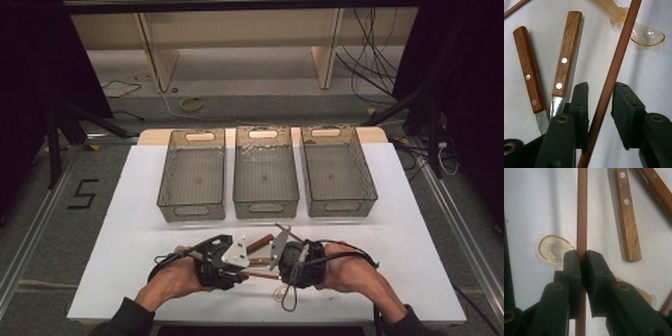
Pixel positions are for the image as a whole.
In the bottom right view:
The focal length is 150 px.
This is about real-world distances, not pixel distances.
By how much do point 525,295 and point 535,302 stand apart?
13 millimetres

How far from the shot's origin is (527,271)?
15.1 cm

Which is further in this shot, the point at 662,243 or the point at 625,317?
the point at 662,243

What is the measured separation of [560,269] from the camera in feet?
0.515

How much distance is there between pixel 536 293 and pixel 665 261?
0.145 metres

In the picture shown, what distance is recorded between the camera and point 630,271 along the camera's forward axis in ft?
0.567

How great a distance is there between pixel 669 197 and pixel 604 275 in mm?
140

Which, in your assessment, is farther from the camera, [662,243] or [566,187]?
[662,243]

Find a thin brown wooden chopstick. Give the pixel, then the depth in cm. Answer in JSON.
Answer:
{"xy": [581, 210], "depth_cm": 9.0}

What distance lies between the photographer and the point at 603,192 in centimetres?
16.6

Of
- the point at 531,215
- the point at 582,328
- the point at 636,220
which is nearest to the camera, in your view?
the point at 582,328

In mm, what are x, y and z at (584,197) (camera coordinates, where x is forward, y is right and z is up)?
(91, -3, 32)

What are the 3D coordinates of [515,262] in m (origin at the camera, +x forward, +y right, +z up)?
(0.148, -0.075, -0.011)

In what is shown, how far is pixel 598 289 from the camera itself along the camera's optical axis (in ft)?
0.228

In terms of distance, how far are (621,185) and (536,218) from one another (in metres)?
0.093

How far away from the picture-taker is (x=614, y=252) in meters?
0.169

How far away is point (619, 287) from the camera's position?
6.9cm

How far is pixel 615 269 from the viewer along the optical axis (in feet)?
0.555
